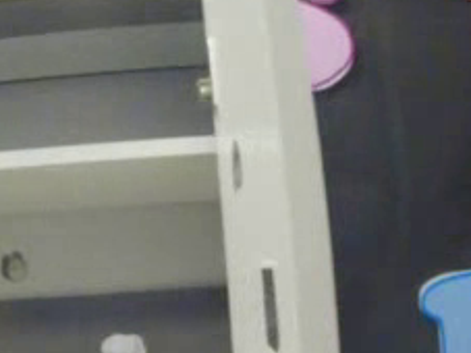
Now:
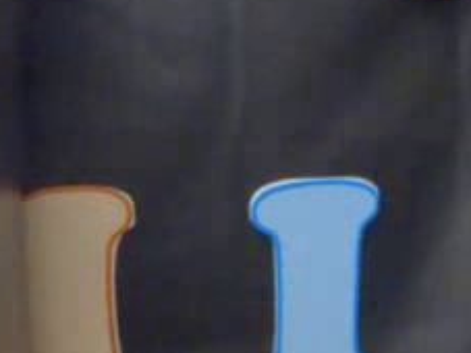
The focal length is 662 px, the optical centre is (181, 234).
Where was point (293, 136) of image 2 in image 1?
[450, 236]
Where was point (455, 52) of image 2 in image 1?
out of view
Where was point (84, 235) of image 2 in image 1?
hidden
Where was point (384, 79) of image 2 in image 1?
out of view
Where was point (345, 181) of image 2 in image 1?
out of view
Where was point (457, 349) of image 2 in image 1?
out of view
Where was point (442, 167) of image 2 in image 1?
out of view
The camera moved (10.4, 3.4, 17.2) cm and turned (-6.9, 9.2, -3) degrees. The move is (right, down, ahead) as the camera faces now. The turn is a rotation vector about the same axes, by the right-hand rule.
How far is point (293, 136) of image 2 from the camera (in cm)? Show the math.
Same point in image 1: (450, 236)
Lens distortion: too large to triangulate
Depth: about 72.4 cm
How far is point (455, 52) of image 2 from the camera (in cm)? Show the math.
Same point in image 1: out of view, so can't triangulate
Depth: about 76.4 cm
